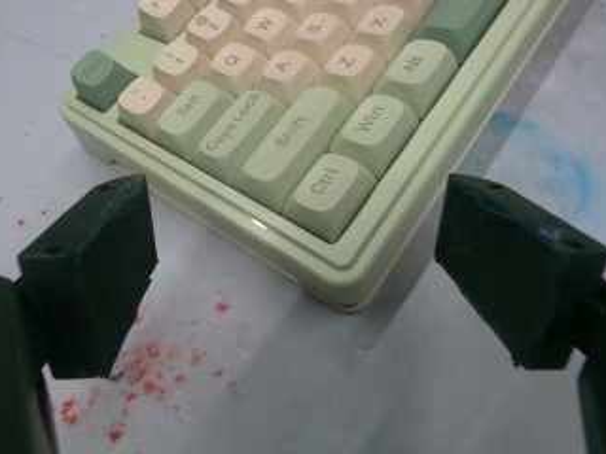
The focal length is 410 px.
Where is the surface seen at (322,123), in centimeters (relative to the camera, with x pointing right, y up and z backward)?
(0.6, 3.0, -12.1)

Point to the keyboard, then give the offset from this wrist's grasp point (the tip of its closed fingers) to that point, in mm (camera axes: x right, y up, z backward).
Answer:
[347, 275], offset (14, -17, -1)

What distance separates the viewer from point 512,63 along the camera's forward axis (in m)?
0.133

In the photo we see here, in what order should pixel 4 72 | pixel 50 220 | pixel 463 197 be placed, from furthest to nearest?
pixel 4 72 > pixel 50 220 > pixel 463 197

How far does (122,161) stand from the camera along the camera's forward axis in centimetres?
15.6

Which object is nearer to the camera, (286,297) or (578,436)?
(578,436)

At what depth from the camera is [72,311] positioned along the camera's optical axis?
2.78 inches

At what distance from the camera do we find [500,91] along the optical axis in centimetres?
13.6

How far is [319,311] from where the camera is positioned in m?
0.126

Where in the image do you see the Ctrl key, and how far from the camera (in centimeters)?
[326, 186], 11.2 centimeters

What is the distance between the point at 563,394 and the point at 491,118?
8.7 centimetres

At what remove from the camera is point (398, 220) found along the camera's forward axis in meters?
0.113

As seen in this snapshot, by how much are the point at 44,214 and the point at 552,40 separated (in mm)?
212

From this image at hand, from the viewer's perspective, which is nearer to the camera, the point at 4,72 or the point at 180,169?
the point at 180,169

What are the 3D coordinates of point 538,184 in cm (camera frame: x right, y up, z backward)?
(7.1, 1.3, -12.9)

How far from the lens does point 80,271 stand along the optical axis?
0.069 meters

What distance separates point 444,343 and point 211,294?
0.073 meters

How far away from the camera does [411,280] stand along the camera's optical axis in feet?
0.407

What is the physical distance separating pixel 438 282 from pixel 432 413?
35mm
